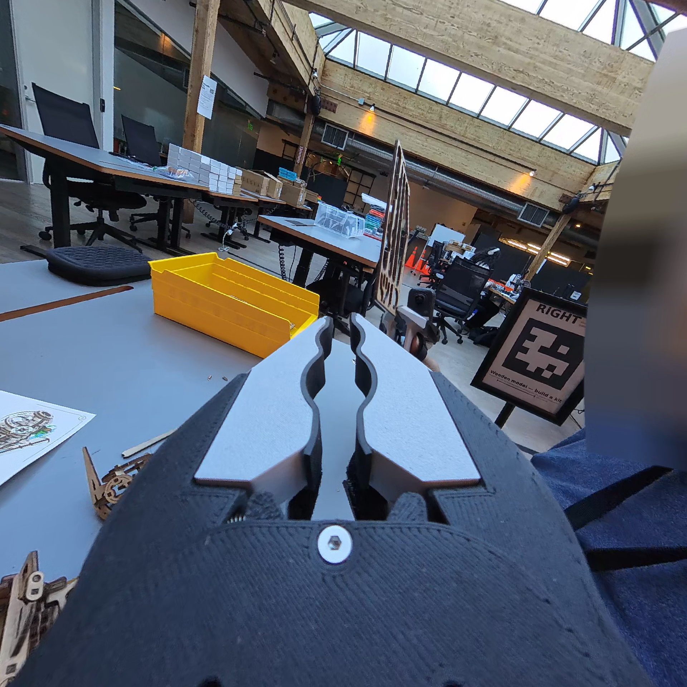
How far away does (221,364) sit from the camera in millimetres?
509

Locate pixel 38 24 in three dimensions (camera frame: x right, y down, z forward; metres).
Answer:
(-3.282, -3.432, 3.105)

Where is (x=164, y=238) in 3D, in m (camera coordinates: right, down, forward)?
(-1.885, -1.101, 3.033)

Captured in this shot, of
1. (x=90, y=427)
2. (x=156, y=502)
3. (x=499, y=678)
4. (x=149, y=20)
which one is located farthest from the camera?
(x=149, y=20)

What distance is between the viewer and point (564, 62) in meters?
3.211

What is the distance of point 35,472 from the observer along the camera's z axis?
27.0 centimetres

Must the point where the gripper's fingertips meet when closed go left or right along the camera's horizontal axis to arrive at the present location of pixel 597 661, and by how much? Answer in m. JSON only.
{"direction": "right", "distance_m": 0.035}

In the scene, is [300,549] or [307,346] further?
[307,346]

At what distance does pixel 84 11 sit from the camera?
3434mm

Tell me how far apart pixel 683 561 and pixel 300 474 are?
0.309 metres

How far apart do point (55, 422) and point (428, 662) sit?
0.432 meters

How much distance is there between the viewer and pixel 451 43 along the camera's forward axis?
3.283m

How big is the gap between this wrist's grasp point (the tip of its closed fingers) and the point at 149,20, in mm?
6748

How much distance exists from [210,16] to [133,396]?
5223mm

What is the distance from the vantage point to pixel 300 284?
1.901 m

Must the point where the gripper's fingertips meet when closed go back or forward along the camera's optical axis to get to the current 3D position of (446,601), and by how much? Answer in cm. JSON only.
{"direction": "back", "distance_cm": 10.9}

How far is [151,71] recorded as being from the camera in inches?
177.49

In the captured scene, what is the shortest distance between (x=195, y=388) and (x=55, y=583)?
0.277m

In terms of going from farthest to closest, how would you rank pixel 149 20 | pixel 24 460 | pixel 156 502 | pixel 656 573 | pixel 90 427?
pixel 149 20
pixel 90 427
pixel 24 460
pixel 656 573
pixel 156 502

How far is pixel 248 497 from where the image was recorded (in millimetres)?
62

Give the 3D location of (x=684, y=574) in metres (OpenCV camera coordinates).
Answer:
(0.237, 0.161, 0.200)

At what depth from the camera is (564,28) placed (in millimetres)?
3118

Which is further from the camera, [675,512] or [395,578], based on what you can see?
[675,512]

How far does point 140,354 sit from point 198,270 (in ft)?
0.901

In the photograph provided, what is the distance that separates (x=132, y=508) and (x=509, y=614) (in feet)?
0.230

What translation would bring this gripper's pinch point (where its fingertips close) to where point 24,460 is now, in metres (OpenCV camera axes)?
(-0.295, 0.122, 0.114)
